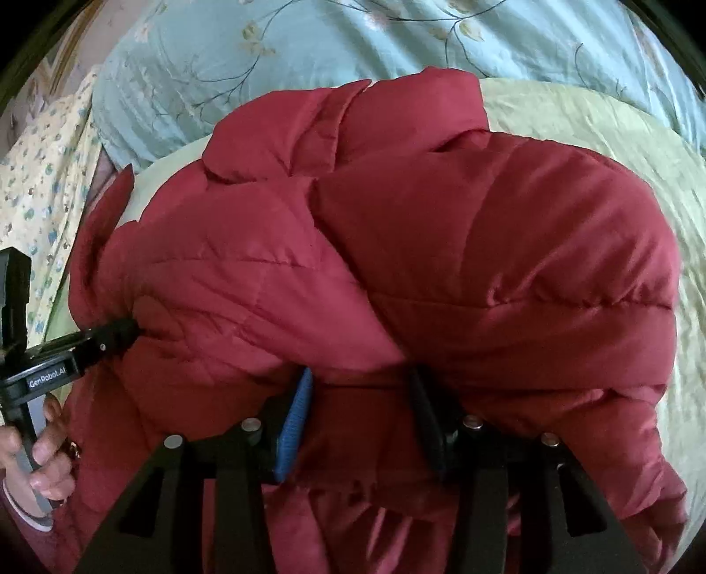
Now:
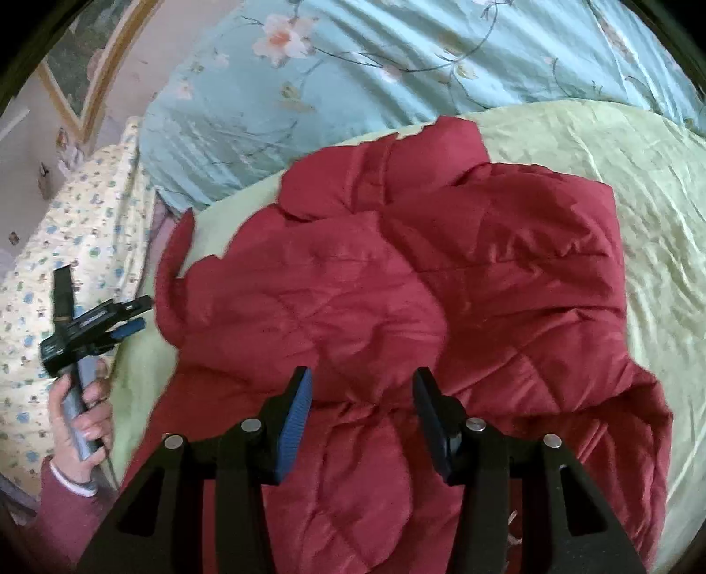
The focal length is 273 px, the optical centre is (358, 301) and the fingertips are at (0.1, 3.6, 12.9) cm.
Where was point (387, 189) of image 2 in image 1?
[342, 144]
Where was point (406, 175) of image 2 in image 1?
[373, 128]
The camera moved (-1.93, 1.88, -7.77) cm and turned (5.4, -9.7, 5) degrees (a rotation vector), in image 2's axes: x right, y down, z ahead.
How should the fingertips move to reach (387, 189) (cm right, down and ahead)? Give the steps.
In image 1: (342, 144)
Lens distortion: too large to triangulate
Depth by eye ≈ 25.4 cm
Right of the camera ≈ 2.8 cm
Down from the camera ≈ -11.2 cm
Offset = (right, down, depth) - fingertips = (2.8, -11.2, 25.4) - (0.1, 3.6, 12.9) = (2.7, -14.8, 12.5) cm
Between the fingers? no
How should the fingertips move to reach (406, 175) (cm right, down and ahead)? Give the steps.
In image 1: (373, 128)
Lens distortion: too large to triangulate
Depth by eye ≈ 24.3 cm
Right of the camera ≈ 4.7 cm
Down from the camera ≈ -12.3 cm
Offset = (right, down, depth) - fingertips = (4.7, -12.3, 24.3) - (0.1, 3.6, 12.9) = (4.6, -15.9, 11.4) cm
Between the fingers? no
